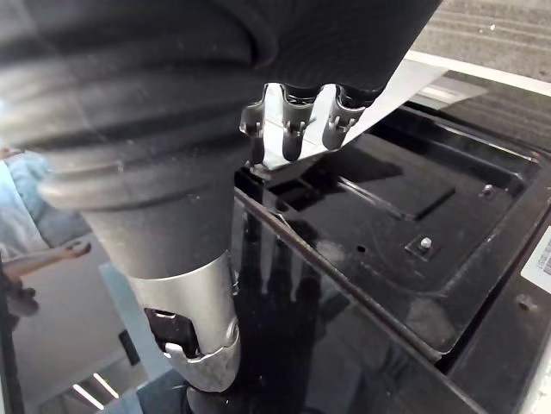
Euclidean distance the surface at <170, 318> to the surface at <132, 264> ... 18 mm
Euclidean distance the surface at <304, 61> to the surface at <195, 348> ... 80 mm
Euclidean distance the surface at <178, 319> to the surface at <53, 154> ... 47 mm
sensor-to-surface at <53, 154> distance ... 46 mm
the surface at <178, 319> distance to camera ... 69 mm
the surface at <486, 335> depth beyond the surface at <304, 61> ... 46 mm
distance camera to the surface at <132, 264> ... 63 mm
